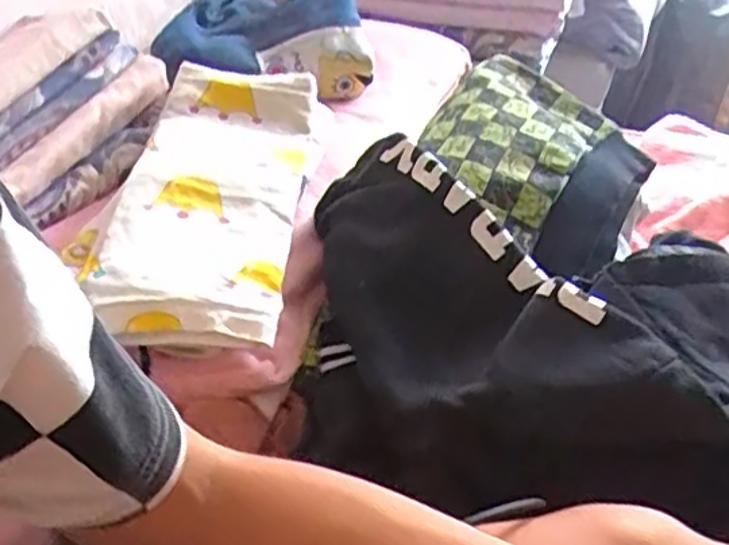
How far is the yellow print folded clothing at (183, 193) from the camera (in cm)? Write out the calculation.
Endpoints: (192, 63), (192, 348)
Actual size ≈ 21.6 cm
Apparent size = 348 - 63 = 285 px
Focal length ≈ 770 px
Distance = focal length · actual size / apparent size = 770 · 21.6 / 285 = 58.4 cm
